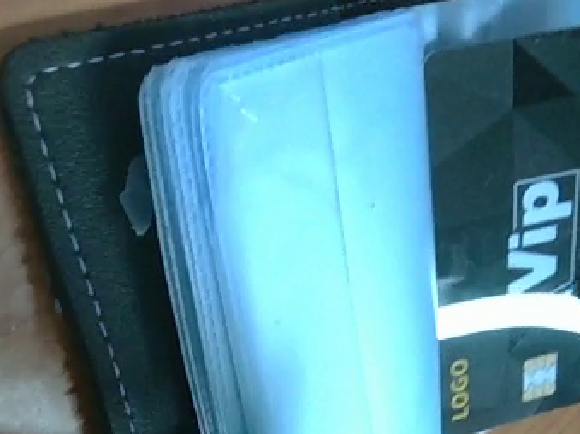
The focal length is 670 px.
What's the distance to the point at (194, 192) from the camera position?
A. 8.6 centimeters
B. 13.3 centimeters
A
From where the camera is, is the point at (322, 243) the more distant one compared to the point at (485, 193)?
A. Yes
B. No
B
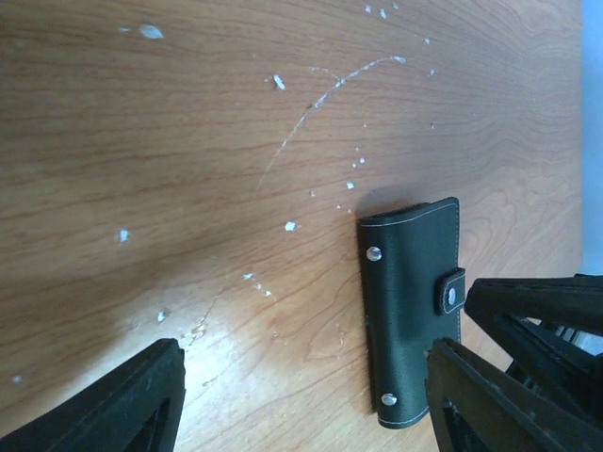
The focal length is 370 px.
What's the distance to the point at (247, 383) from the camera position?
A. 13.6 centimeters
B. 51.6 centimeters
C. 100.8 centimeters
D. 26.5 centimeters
A
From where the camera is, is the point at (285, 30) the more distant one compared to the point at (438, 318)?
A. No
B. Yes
A
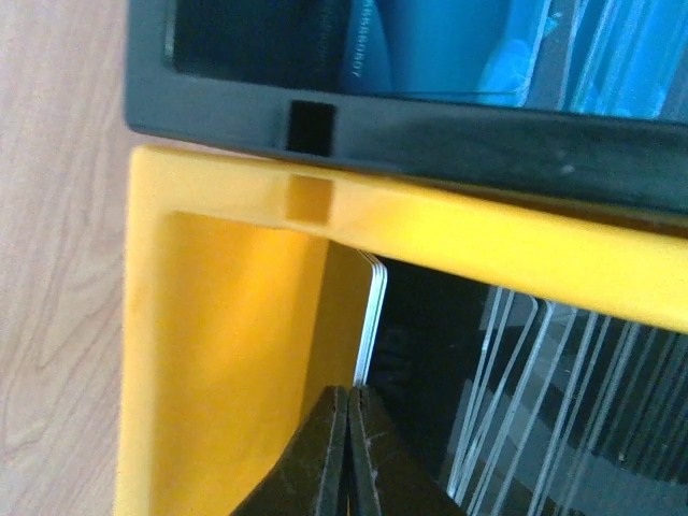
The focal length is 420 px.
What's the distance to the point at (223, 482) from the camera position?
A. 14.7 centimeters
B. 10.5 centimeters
B
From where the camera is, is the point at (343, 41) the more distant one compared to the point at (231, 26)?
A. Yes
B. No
A
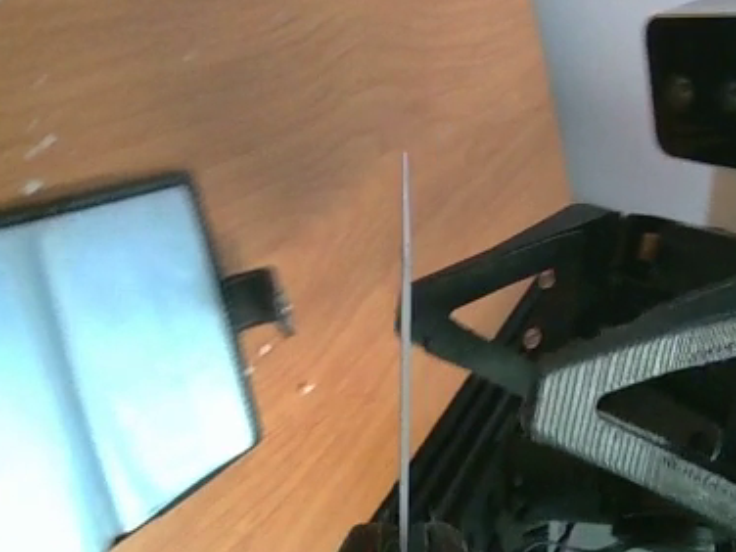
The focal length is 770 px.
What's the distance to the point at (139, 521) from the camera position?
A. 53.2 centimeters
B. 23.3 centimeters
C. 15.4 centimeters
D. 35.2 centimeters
B
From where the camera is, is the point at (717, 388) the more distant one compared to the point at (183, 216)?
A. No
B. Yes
A
